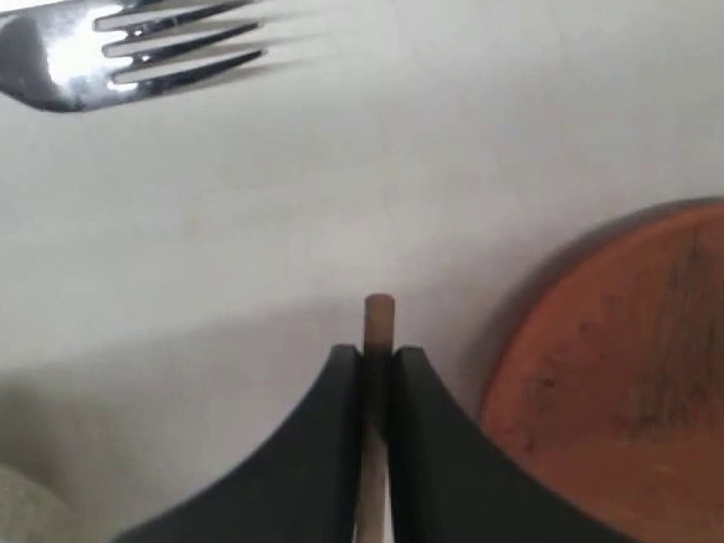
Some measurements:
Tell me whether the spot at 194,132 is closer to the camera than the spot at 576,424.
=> yes
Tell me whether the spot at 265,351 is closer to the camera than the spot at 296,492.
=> no
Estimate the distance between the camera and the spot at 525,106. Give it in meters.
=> 0.17 metres
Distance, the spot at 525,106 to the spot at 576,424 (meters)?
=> 0.10 metres
